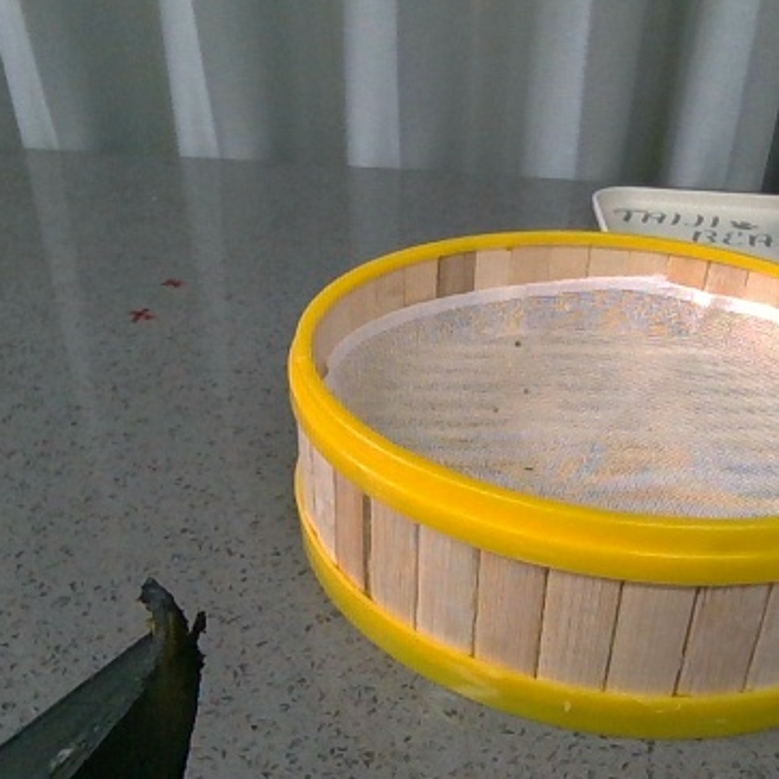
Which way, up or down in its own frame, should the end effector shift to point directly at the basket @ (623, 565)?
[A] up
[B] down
[B]
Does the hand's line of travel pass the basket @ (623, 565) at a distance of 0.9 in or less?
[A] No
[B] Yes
[A]
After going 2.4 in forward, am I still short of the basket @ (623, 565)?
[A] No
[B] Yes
[B]
